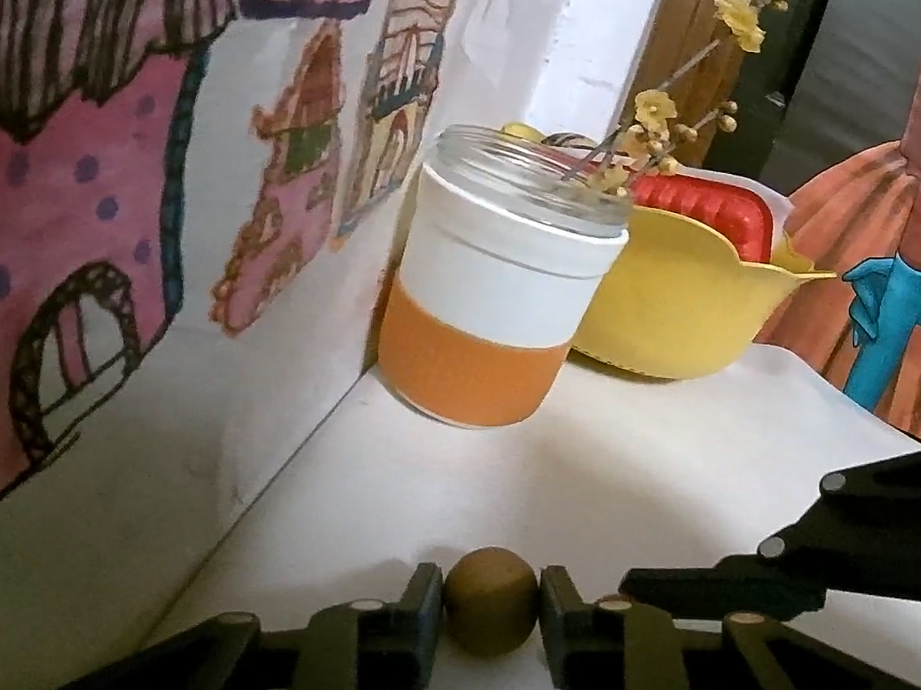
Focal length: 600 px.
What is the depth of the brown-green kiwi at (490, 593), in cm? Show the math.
Physical size: about 3.0 cm
Edges: (490, 547), (490, 658)
Size in the image = 658 - 547 = 111 px
Depth = focal length * physical size / size in the image = 600 * 3.0 / 111 = 16.2 cm
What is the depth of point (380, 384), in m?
0.249
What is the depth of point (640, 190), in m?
0.303
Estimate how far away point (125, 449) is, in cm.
8.2
